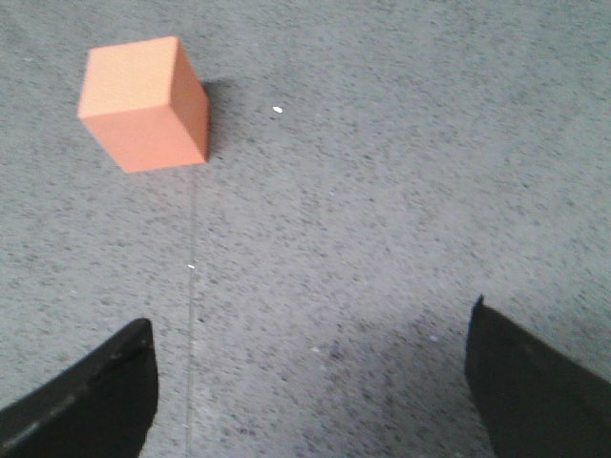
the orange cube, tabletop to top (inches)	2.4
